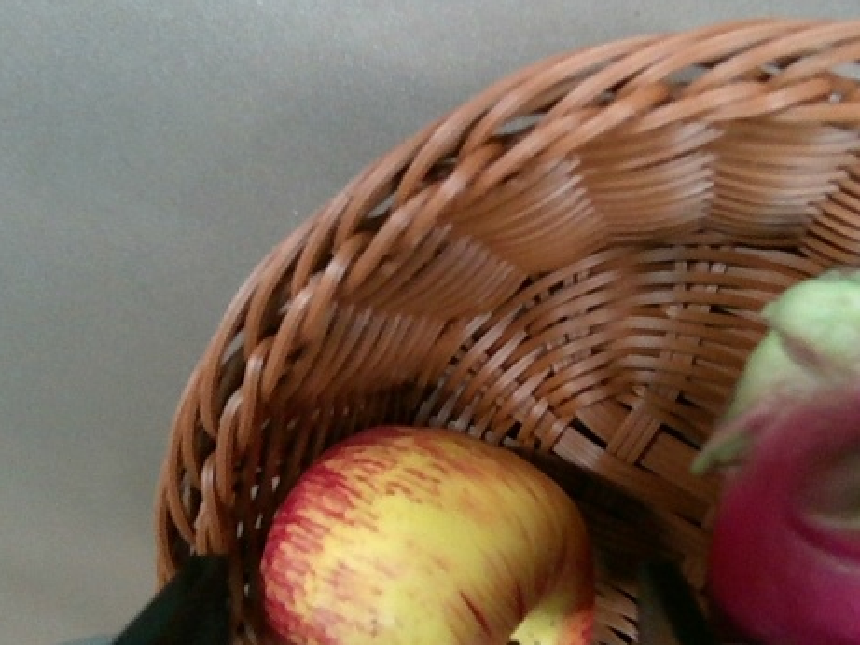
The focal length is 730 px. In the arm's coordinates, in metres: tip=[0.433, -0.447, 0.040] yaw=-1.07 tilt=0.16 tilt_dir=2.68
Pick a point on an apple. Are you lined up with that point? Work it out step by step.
Apple: at (430, 567)
Spot straight below the gripper: (434, 605)
Offset right in the picture ≈ 0.005 m
Offset up in the picture ≈ 0.027 m
Picture right, in the arm's axes = (cos(yaw), sin(yaw)) = (cos(-1.07), sin(-1.07)) = (0.480, -0.877)
Picture up, in the arm's axes = (-sin(yaw), cos(yaw)) = (0.877, 0.480)
Move = offset right · picture right + offset up · picture up = 0.005 · (0.480, -0.877) + 0.027 · (0.877, 0.480) = (0.026, 0.009) m
New position = tip + move = (0.433, -0.447) + (0.026, 0.009) = (0.459, -0.438) m
Distance to move = √(0.026² + 0.009²) = 0.028 m
Lined up (within 0.02 m)? 0.028 ≥ 0.02, so no
